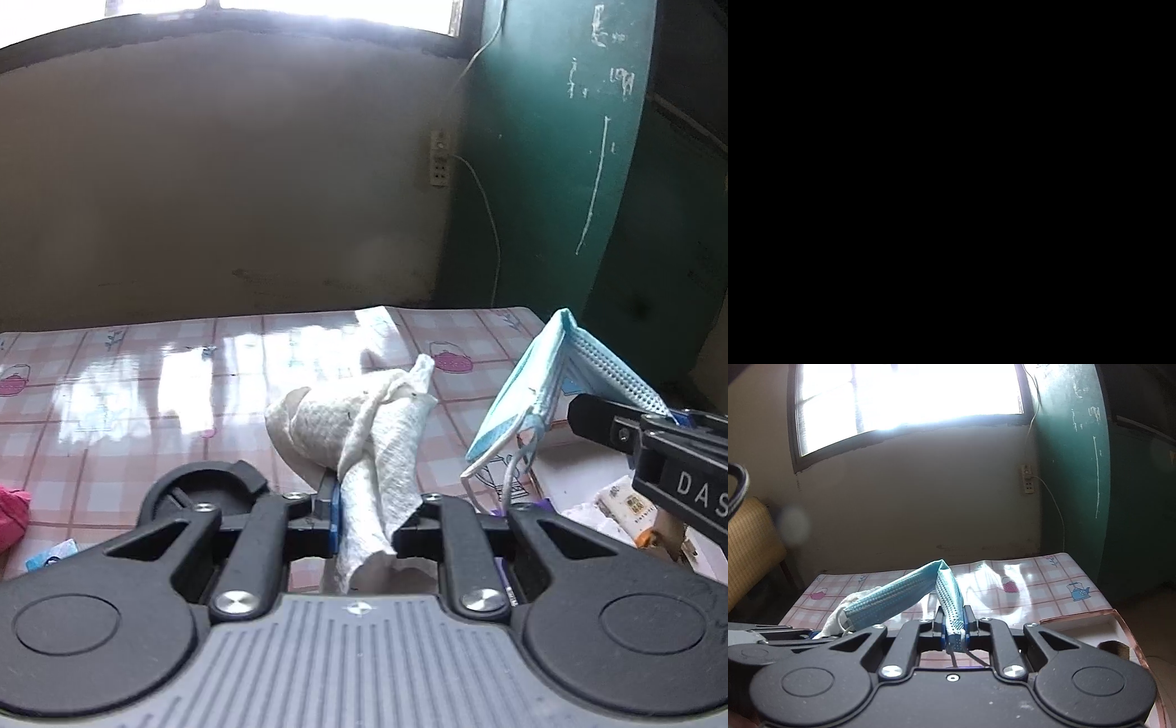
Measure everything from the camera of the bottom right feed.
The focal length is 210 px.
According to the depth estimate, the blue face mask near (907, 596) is 13.0 cm from the camera.
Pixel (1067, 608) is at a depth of 37.6 cm.
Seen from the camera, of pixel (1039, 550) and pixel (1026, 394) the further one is pixel (1039, 550).
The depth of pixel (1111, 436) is 40.1 cm.
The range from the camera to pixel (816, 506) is 97.1 cm.
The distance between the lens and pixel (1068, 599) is 39.7 cm.
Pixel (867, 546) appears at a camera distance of 111.0 cm.
